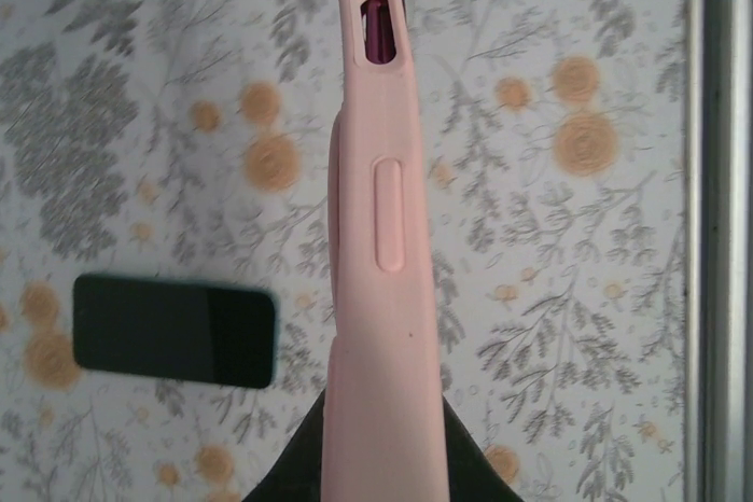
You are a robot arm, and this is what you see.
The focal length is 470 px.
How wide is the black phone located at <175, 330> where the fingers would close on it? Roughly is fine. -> approximately 7 centimeters
